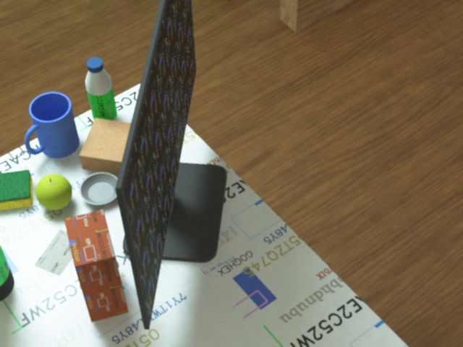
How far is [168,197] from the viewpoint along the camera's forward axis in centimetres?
139.6

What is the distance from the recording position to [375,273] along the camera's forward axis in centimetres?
218.1

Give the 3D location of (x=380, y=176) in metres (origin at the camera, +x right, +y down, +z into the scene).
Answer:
(0.428, 0.007, 2.386)

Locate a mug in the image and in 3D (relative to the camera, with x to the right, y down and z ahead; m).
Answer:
(53, 132), at (-0.334, -0.077, 1.567)

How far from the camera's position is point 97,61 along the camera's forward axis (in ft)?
5.150

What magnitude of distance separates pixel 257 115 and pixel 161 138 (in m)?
1.274

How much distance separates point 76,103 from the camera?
102.00 inches

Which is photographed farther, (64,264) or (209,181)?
(209,181)

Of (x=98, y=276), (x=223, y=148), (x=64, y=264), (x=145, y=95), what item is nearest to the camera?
(x=145, y=95)

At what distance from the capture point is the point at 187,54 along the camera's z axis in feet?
4.938

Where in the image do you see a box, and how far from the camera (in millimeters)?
[96,264], 1275 millimeters

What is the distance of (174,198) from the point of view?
60.72 inches

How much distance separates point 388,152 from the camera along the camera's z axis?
8.005ft

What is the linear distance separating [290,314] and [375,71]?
142.2 cm

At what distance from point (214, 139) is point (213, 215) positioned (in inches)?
38.65

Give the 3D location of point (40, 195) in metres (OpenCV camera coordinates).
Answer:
(-0.345, 0.040, 1.507)

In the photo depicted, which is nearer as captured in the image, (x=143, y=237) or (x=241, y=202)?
(x=143, y=237)

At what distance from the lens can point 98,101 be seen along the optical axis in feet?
5.293

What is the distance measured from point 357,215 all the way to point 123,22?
108.6 centimetres
